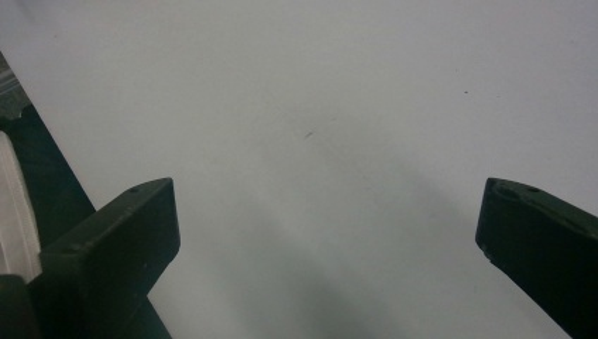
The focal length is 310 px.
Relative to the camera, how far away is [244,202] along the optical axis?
6.62 inches

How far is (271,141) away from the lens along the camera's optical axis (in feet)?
0.606

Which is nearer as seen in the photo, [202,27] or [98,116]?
[98,116]

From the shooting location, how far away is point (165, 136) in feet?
0.629

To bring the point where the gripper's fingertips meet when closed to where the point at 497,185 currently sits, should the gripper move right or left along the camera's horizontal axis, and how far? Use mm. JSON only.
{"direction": "right", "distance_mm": 46}

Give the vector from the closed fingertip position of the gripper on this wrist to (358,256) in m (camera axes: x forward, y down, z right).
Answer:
(0.039, 0.037, 0.021)

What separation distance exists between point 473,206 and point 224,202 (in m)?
0.132

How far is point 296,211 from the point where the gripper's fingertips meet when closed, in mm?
55

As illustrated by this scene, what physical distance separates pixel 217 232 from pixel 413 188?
0.107 m

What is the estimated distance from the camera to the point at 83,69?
224 millimetres

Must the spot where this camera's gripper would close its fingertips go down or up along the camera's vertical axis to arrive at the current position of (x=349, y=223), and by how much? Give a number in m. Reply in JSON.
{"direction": "down", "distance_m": 0.022}

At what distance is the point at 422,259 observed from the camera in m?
0.149

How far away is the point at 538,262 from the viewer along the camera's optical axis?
0.073 m

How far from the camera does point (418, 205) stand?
0.528ft

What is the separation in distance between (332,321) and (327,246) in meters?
0.034

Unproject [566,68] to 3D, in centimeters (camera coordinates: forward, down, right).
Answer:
(19.4, -6.4, 17.1)

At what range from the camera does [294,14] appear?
0.235 m

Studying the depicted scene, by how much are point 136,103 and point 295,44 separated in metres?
0.117

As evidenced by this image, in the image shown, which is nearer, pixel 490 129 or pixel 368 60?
pixel 490 129

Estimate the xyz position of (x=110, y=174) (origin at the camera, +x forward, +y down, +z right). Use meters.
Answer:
(0.182, 0.003, -0.112)

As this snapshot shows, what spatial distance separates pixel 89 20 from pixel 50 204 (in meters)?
0.153

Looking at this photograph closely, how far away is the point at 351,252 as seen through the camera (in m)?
0.153

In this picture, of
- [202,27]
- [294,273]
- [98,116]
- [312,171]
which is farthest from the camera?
[202,27]

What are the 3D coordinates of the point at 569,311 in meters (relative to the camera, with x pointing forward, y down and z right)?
(0.067, 0.031, 0.059)

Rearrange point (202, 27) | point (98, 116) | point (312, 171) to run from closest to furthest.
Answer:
1. point (312, 171)
2. point (98, 116)
3. point (202, 27)

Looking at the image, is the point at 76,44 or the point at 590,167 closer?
the point at 590,167

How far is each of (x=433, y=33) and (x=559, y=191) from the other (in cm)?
12.8
